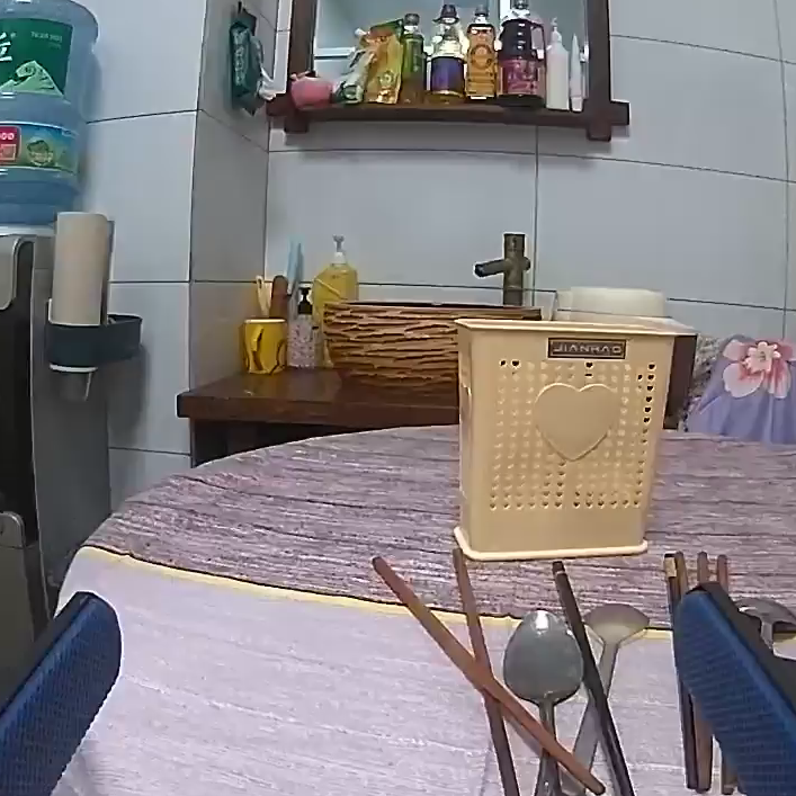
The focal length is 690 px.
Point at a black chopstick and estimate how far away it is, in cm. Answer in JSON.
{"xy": [561, 577], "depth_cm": 40.7}
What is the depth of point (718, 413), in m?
0.98
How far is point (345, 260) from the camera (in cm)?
145.6
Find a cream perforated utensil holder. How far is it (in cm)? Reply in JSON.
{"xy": [561, 404], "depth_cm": 43.1}
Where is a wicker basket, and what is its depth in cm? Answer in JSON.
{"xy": [392, 343], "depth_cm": 108.1}
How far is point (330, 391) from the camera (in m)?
1.14
